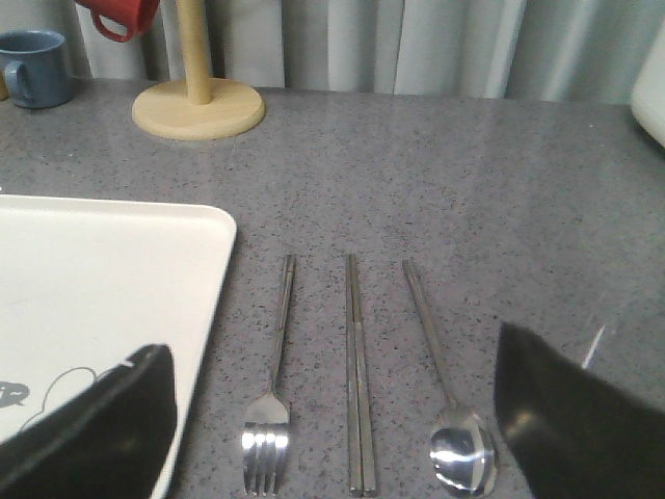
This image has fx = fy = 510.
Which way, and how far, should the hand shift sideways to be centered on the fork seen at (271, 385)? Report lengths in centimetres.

Something like 3.8 cm left.

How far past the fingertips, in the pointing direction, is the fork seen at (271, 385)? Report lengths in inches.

I'd say 6.0 in.

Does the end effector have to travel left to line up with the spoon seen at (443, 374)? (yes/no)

No

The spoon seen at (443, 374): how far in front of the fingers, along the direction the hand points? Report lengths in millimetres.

About 174 mm.

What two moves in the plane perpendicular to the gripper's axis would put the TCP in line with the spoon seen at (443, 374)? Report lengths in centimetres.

You'd move 6.7 cm right and 12.2 cm down.

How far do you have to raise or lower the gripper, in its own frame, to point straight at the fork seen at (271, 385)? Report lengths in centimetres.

It's 11.6 cm down.

